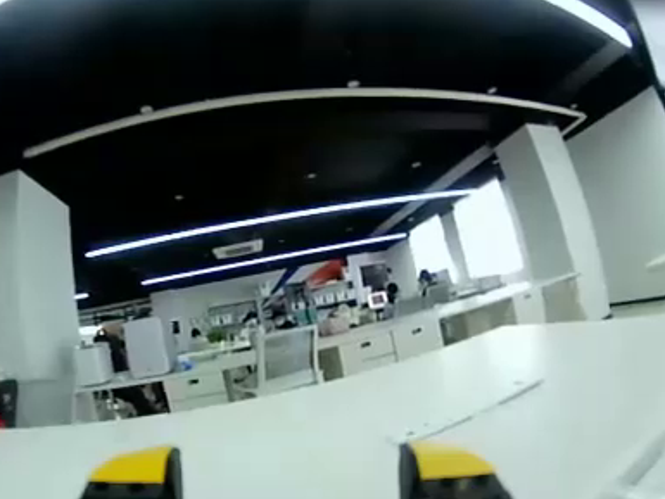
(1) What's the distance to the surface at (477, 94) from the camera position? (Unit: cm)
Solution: 308cm
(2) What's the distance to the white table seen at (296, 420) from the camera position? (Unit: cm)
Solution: 67cm
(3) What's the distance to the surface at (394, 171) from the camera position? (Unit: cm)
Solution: 473cm
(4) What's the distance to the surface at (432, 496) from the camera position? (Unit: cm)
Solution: 7cm
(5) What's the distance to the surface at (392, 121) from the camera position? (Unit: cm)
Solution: 352cm
